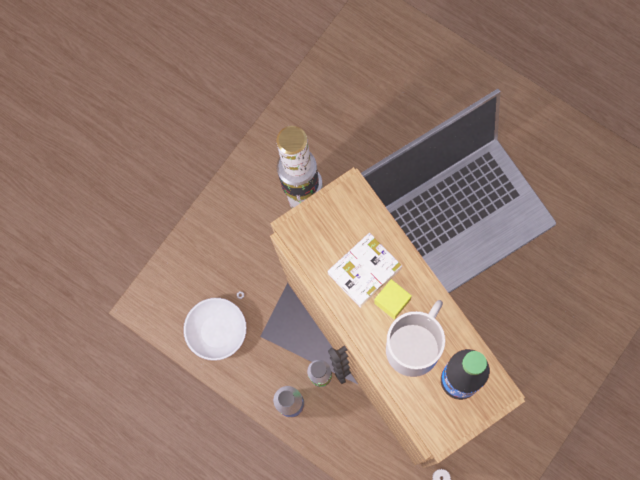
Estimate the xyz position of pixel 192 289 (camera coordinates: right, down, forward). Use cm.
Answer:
(-25.8, 10.0, 206.0)

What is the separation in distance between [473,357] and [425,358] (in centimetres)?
23.4

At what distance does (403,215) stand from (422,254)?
89 millimetres

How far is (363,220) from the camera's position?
1634mm

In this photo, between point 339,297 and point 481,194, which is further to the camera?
point 481,194

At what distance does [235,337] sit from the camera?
2.024 meters

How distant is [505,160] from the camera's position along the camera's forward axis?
6.829 feet

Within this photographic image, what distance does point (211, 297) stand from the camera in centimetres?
205.5

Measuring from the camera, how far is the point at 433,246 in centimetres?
204.5

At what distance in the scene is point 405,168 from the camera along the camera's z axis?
6.432 ft

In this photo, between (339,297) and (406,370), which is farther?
(339,297)

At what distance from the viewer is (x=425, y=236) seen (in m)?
2.052

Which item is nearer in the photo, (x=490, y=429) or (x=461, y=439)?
(x=461, y=439)

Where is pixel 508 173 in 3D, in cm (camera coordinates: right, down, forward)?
(38.4, -13.5, 207.5)

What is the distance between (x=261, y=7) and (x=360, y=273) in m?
1.612

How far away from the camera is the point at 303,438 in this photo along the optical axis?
6.496 feet

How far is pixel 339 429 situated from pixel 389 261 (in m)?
0.522

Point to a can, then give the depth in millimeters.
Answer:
[294, 150], 1747 millimeters
